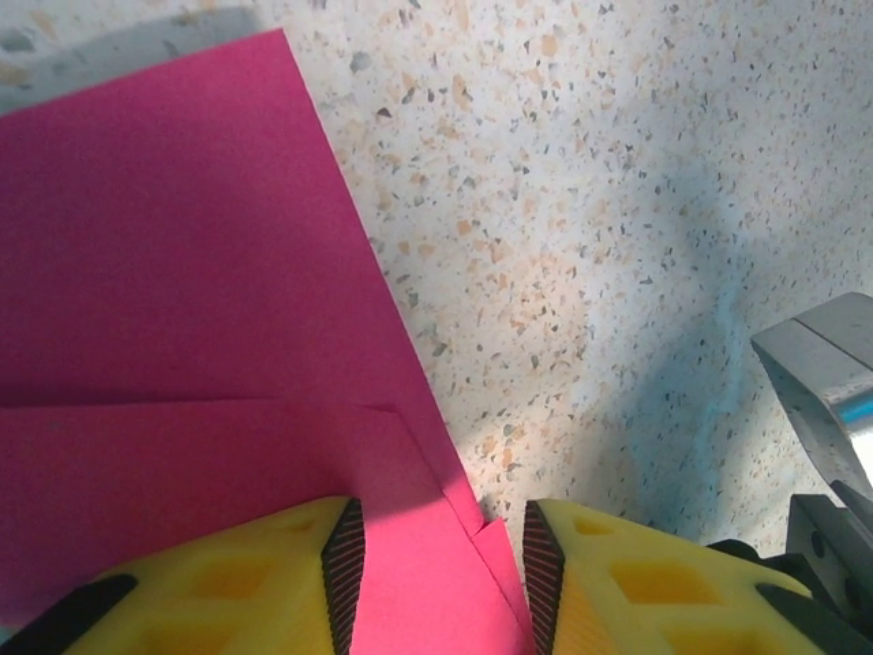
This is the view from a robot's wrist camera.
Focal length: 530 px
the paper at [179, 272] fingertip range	5.9 cm
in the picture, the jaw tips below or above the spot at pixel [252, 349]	below
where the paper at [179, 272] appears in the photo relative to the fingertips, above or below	above
